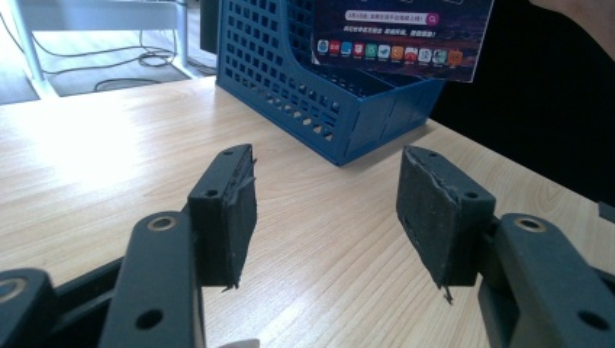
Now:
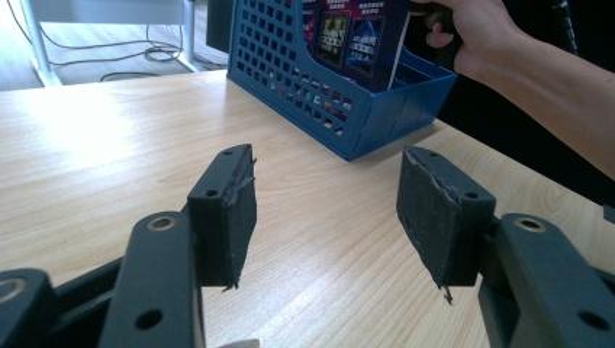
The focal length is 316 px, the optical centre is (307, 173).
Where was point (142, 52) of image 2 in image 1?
[137, 58]
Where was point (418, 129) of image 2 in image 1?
[410, 131]
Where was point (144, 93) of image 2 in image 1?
[131, 104]
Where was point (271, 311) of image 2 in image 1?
[258, 327]
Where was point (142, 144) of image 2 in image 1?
[130, 156]
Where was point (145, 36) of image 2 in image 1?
[139, 42]
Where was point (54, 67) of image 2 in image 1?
[47, 76]
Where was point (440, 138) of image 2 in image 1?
[432, 139]
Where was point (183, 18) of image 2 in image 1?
[176, 22]
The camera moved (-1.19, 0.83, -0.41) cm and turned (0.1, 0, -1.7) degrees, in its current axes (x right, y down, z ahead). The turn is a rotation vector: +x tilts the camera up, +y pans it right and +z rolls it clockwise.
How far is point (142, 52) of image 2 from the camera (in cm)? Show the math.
In image 1: (137, 58)
Lens distortion: small
Without the rotation = (137, 58) rotated by (-0.1, 0, 1.7) degrees = (141, 54)
Shift in y = 54 - 52 = 2 px, too small to triangulate
Estimated depth ≈ 193.2 cm
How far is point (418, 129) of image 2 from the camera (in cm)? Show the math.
In image 1: (410, 131)
Lens distortion: small
Without the rotation = (410, 131) rotated by (-0.1, 0, 1.7) degrees = (411, 135)
Shift in x = 411 - 418 = -7 px, too small to triangulate
Estimated depth ≈ 51.0 cm
